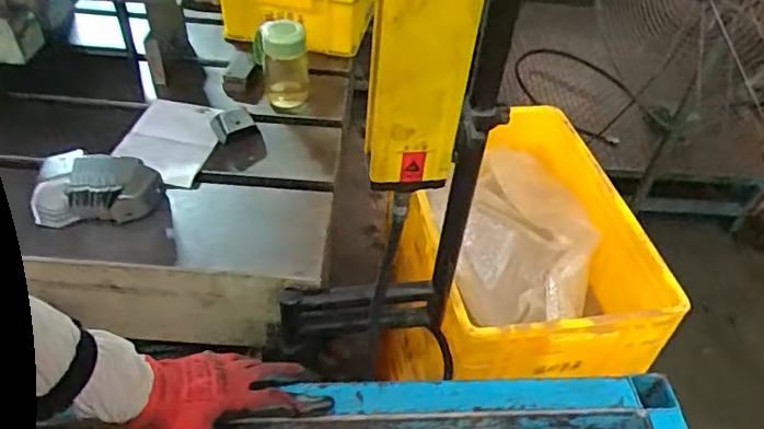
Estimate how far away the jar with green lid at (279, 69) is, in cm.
94.9
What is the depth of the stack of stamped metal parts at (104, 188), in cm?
76.6
